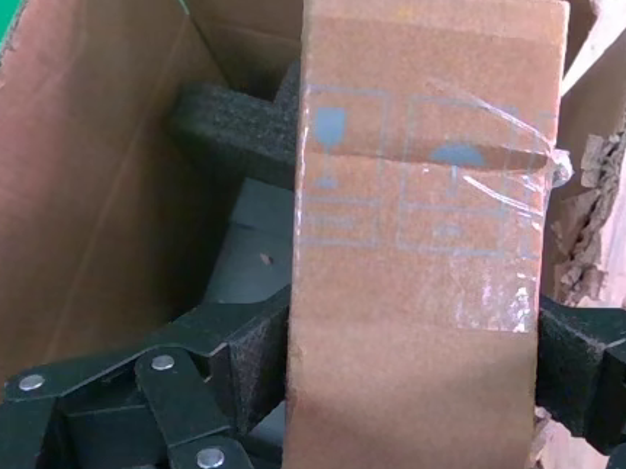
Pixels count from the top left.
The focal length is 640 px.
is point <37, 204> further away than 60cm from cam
No
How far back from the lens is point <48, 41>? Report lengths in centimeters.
35.6
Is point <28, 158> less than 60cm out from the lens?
Yes
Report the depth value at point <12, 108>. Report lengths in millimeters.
345
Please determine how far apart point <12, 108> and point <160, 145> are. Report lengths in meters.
0.155
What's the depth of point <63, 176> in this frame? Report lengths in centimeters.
39.7
